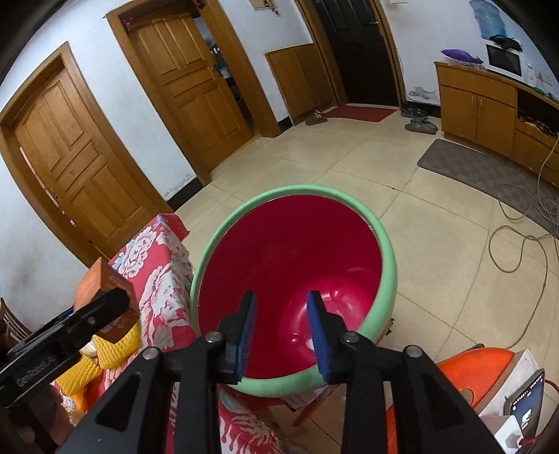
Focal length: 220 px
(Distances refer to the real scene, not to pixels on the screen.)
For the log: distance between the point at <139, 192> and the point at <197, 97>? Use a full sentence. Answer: The real-world distance between the point at <139, 192> and the point at <197, 97> is approximately 107.3 cm.
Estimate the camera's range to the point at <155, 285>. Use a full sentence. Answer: The camera is separated from the point at <155, 285> by 24.9 cm.
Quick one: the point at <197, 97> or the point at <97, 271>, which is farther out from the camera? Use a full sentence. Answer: Of the point at <97, 271> and the point at <197, 97>, the one with the larger depth is the point at <197, 97>.
